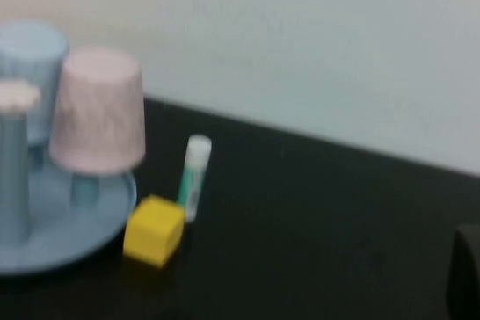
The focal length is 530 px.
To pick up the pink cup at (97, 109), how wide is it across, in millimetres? approx. 60 millimetres
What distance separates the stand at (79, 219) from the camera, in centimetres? approx. 39.4 centimetres
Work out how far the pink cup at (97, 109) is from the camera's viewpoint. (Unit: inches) approx. 14.0 inches
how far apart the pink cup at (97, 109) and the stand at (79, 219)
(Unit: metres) approx. 0.093 metres
